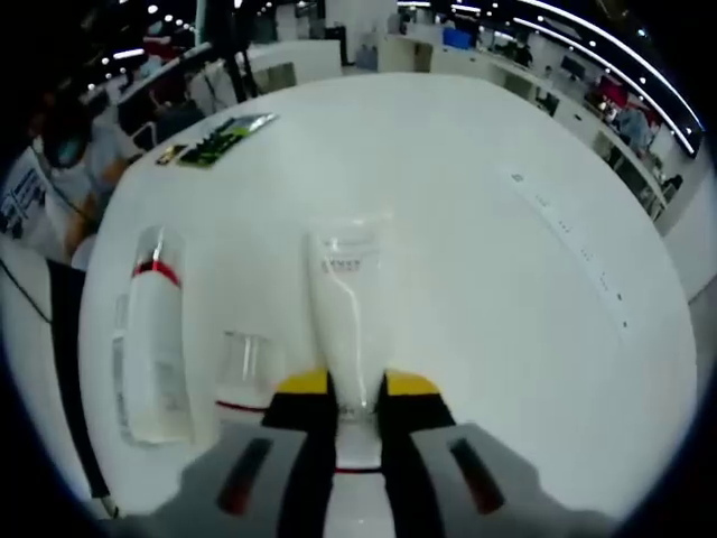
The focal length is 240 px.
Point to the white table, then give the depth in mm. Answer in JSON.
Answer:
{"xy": [482, 280], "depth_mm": 159}

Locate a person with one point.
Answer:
(101, 151)

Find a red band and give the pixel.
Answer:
(164, 270)

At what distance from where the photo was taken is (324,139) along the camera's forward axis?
25.9cm

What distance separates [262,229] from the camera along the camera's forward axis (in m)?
0.185

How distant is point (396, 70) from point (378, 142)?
3591 mm

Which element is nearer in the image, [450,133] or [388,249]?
[388,249]

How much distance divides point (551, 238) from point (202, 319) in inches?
12.79

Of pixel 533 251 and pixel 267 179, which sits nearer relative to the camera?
pixel 533 251

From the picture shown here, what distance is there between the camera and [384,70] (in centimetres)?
250.7

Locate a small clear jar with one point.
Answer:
(247, 370)

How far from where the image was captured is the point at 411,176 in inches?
8.58

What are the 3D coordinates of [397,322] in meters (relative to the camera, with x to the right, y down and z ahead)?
(0.023, 0.035, 0.144)

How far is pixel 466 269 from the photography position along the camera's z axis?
164mm

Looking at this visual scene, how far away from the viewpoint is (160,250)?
17.6cm

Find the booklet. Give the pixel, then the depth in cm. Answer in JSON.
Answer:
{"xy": [219, 137], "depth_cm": 28.8}

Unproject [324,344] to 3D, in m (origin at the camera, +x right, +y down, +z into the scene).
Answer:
(-0.020, 0.043, 0.124)

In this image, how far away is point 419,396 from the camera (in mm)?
85

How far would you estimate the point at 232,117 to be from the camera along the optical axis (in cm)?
33.8

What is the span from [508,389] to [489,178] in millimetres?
215

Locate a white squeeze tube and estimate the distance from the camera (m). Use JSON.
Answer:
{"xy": [350, 297], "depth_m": 0.135}

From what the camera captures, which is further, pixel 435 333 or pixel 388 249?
pixel 388 249

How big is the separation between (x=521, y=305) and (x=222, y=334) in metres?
0.220
